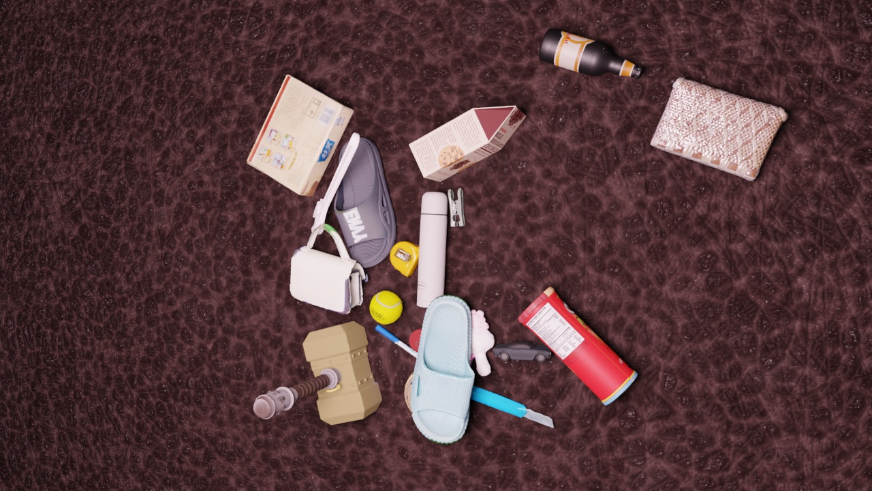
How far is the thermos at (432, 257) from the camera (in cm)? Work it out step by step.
Edge pixels: (434, 191), (428, 305)
True size across the line of sight ~ 22.4 cm
Size in pixels = sqrt((434 - 428)**2 + (305 - 191)**2) = 114 px
Focal length ~ 630 px
Distance = focal length * true size / size in pixels = 630 * 22.4 / 114 = 123.8 cm
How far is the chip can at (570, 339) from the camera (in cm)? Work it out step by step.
Edge pixels: (533, 301), (623, 391)
True size across the line of sight ~ 22.9 cm
Size in pixels = sqrt((623 - 533)**2 + (391 - 301)**2) = 127 px
Distance = focal length * true size / size in pixels = 630 * 22.9 / 127 = 113.6 cm
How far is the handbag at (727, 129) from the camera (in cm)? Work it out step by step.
Edge pixels: (664, 109), (770, 145)
True size across the line of sight ~ 19.0 cm
Size in pixels = sqrt((770 - 664)**2 + (145 - 109)**2) = 112 px
Distance = focal length * true size / size in pixels = 630 * 19.0 / 112 = 106.9 cm
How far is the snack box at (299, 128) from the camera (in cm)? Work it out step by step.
Edge pixels: (320, 92), (276, 181)
True size across the line of sight ~ 21.0 cm
Size in pixels = sqrt((320 - 276)**2 + (181 - 92)**2) = 99 px
Distance = focal length * true size / size in pixels = 630 * 21.0 / 99 = 133.6 cm
